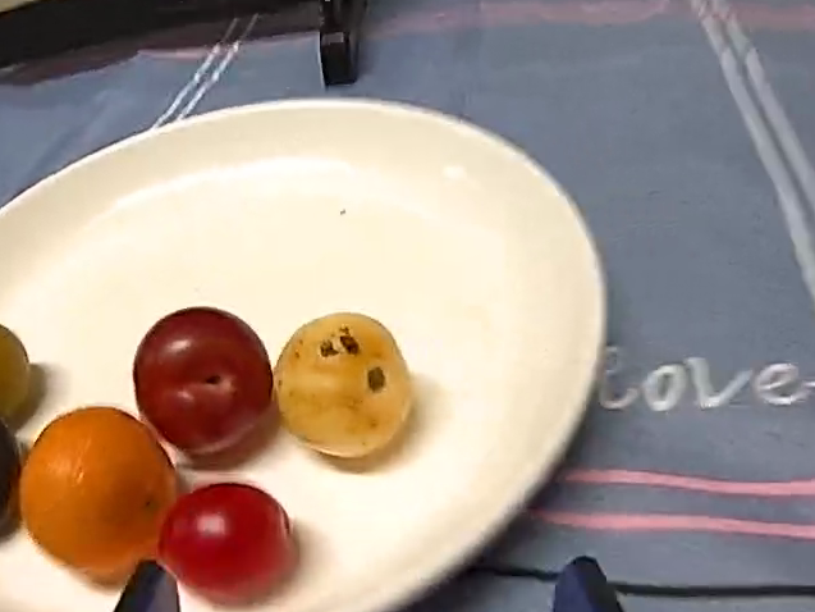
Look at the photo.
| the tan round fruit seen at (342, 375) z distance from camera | 0.204 metres |
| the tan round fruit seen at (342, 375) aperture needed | 0.036 metres |
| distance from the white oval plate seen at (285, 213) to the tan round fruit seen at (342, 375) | 0.132 metres |
